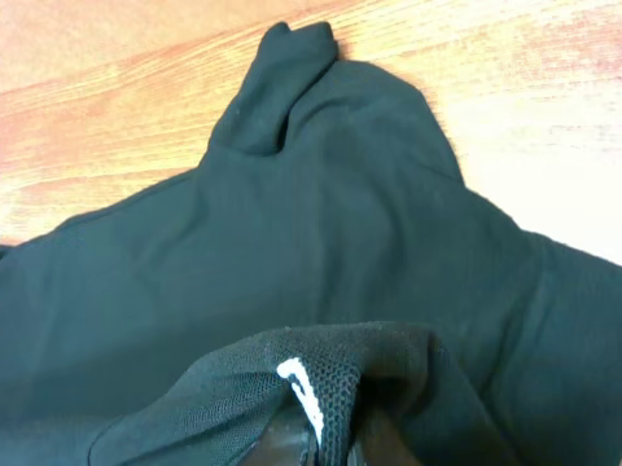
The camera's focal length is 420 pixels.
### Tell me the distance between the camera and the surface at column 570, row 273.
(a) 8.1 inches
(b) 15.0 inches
a

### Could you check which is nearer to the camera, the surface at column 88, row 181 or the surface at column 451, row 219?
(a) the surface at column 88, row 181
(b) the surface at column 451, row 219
b

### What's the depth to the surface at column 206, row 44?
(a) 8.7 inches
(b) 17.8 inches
b

